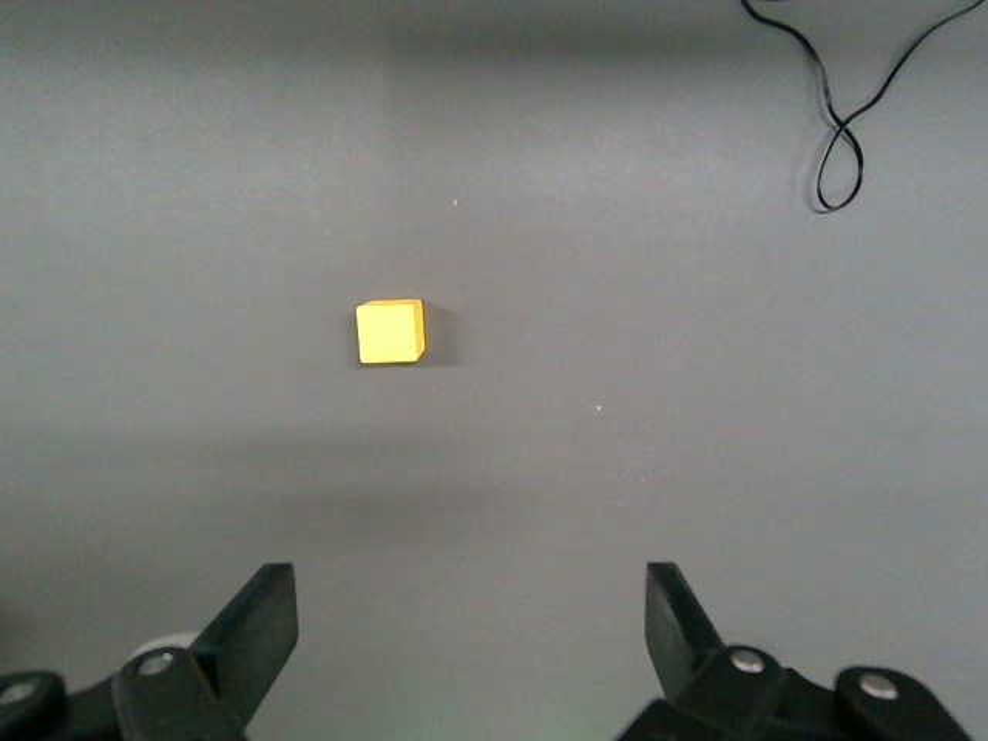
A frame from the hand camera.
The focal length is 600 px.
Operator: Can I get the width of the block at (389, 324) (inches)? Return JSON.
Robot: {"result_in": 2.2}
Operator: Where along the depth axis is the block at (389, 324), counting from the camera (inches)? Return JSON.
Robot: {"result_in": 20.4}
